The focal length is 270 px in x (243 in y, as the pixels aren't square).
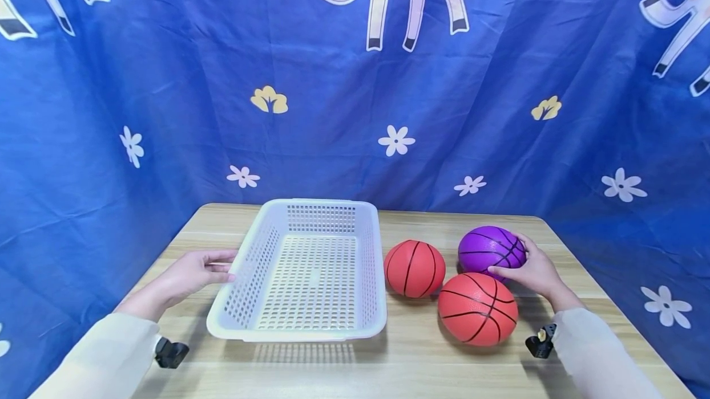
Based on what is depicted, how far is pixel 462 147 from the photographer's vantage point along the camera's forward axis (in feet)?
2.090

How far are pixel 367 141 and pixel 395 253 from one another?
0.979 feet

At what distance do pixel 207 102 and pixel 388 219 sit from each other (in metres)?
0.528

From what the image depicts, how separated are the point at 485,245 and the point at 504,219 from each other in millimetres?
338

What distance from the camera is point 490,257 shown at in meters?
0.531

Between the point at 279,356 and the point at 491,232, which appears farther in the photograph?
the point at 491,232

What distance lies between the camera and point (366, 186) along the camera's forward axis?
0.722 meters

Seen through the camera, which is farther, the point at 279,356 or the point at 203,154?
the point at 203,154

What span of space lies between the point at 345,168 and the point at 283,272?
30.8 cm

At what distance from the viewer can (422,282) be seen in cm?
48.8

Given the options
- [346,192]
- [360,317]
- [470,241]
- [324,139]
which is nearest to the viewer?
[360,317]

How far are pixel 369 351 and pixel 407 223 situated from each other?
15.04 inches

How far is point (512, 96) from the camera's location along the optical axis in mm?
552

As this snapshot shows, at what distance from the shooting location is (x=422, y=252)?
507 millimetres

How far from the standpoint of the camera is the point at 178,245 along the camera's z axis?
0.647 metres

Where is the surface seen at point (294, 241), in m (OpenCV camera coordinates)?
(-0.145, 0.113, 0.661)

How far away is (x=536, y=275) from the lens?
1.488 feet

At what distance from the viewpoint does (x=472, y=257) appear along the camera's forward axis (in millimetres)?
556

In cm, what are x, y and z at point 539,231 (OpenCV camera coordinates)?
(53.0, 10.1, 74.4)

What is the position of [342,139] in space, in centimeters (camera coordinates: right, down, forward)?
(-2.9, -15.6, 63.0)

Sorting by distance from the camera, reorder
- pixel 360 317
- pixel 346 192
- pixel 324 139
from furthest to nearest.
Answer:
pixel 346 192 > pixel 324 139 > pixel 360 317

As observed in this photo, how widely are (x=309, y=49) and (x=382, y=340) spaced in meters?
0.590

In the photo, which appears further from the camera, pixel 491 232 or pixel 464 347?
pixel 491 232
